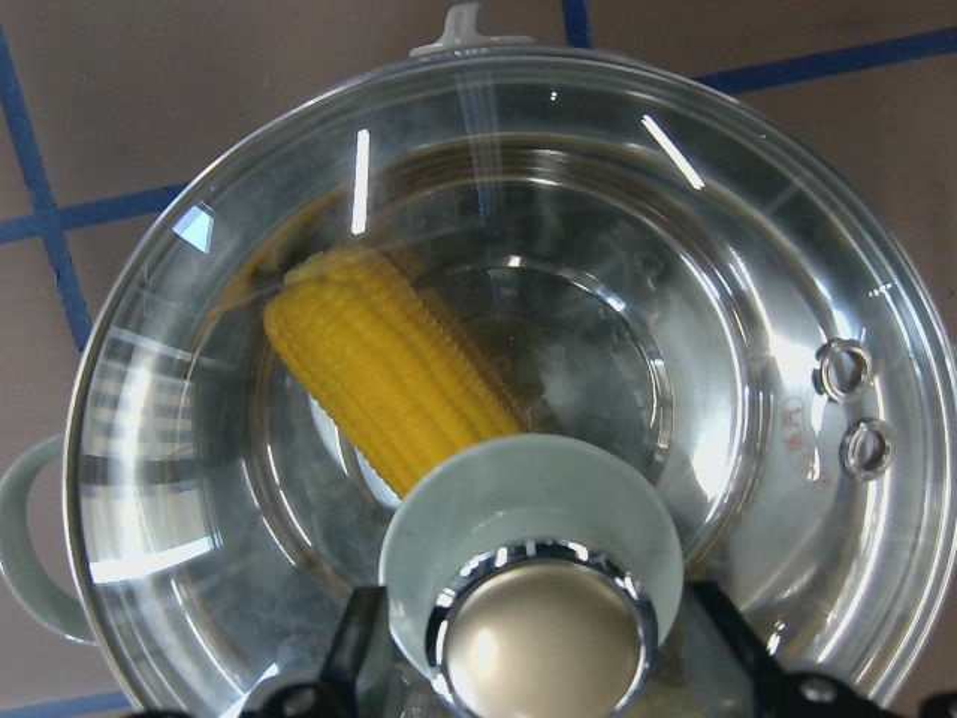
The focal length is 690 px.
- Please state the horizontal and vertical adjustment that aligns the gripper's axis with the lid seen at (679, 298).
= right by 0.060m, up by 0.072m
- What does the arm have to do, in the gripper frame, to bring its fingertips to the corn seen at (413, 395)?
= left by 0.034m, up by 0.041m, forward by 0.066m
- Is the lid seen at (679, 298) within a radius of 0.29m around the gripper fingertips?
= yes
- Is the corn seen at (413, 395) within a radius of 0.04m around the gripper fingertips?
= no
